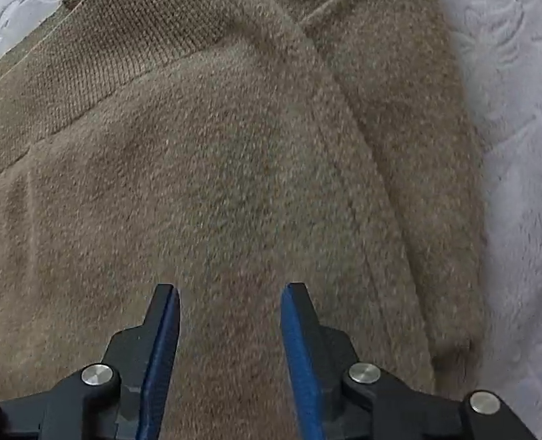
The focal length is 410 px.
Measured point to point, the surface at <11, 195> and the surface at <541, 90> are 25.6 centimeters apart.
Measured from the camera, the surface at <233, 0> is 15.6 centimeters away.
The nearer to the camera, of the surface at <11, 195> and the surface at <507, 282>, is the surface at <507, 282>.
